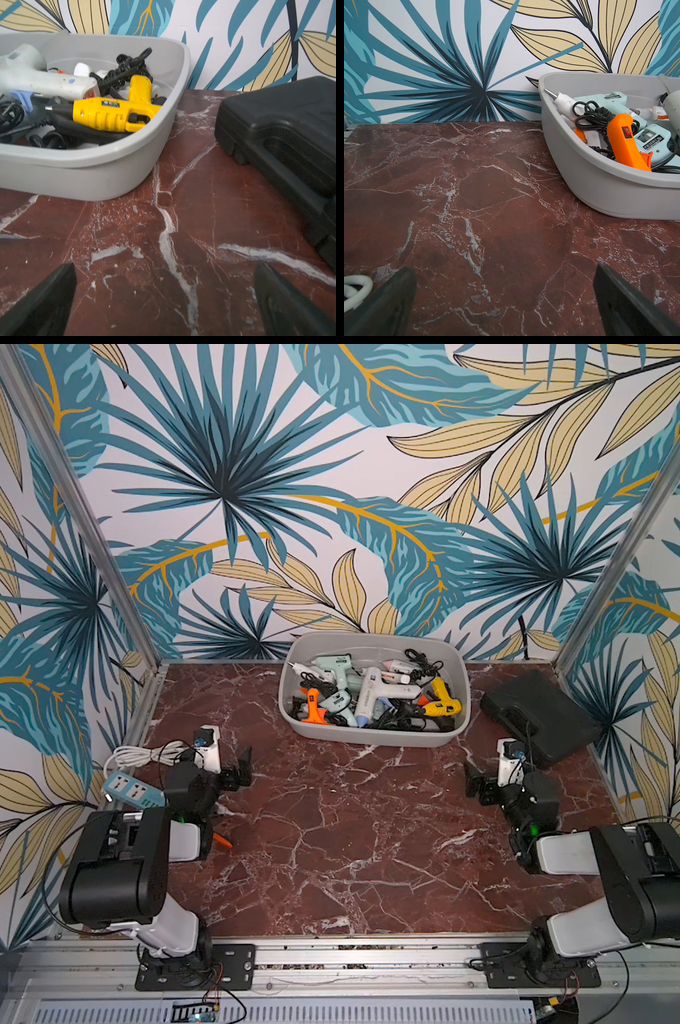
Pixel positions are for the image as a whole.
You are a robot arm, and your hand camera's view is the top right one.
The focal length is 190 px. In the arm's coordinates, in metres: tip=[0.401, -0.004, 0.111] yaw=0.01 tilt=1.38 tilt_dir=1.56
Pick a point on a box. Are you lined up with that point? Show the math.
Box: at (644, 198)
Spot straight below the gripper: (495, 332)
Gap right in the image ≈ 0.149 m
Gap up in the image ≈ 0.091 m
Image right, in the arm's axes = (cos(yaw), sin(yaw)) = (cos(0.01), sin(0.01)) = (1.000, 0.010)
Image up, in the arm's axes = (-sin(yaw), cos(yaw)) = (-0.010, 1.000)
Move = gap right × image right + gap up × image up = 0.149 × (1.000, 0.010) + 0.091 × (-0.010, 1.000) = (0.148, 0.092) m
Target = tip + move = (0.401, -0.004) + (0.148, 0.092) = (0.549, 0.088) m
Length of the move = √(0.148² + 0.092²) = 0.174 m
Lined up (within 0.02 m)? 0.174 ≥ 0.02, so no
